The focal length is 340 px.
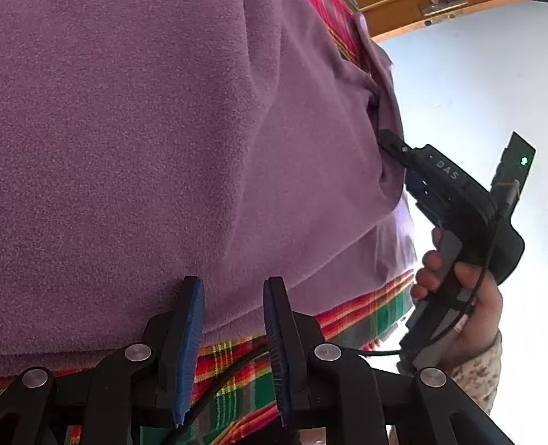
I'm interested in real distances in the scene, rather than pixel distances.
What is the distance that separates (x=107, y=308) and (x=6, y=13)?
95 millimetres

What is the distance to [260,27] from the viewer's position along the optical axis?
164mm

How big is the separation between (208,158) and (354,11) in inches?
19.69

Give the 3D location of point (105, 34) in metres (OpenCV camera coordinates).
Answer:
(-0.055, -0.062, 0.092)

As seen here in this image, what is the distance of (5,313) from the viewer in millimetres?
66

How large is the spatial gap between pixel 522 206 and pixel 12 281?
1.361 metres

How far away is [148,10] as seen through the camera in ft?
0.341

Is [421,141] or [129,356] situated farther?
[421,141]

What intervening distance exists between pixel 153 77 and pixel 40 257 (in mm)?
71

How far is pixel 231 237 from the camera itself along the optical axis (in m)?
0.138

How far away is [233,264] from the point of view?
0.460 ft

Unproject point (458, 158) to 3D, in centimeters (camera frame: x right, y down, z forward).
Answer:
(70.0, -22.4, 114.8)

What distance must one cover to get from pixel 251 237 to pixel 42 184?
94mm

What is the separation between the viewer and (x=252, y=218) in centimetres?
15.5

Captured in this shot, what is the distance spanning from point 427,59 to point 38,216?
1444 millimetres

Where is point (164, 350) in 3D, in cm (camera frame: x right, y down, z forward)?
(-2.7, 3.3, 8.1)

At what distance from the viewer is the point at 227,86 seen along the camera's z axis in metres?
0.128

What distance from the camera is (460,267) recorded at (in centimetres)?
24.9

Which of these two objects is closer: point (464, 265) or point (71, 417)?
point (71, 417)

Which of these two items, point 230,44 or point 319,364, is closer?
point 319,364

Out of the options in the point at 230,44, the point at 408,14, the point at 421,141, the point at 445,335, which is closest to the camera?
the point at 230,44

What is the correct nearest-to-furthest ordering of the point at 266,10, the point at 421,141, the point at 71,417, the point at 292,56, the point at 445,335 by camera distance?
the point at 71,417, the point at 266,10, the point at 292,56, the point at 445,335, the point at 421,141

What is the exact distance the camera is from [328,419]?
0.071 m
